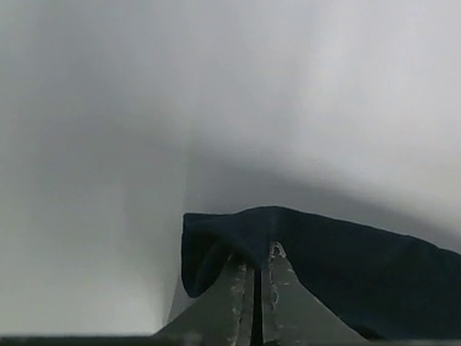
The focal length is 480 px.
what depth is the navy cloth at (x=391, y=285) at
Use cm. 18.9
distance left right from fingers to the navy cloth? Use cm. Positive means right. 5.3
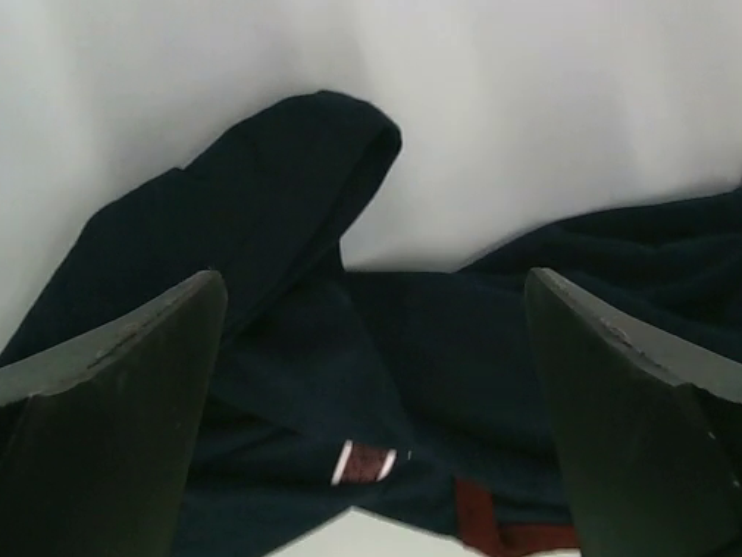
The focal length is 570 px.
what depth is the navy cloth at (x=412, y=365) at
Use cm. 28.4
distance left right from fingers to the navy cloth at (x=412, y=365)? Use cm. Count right as positive. 2.6
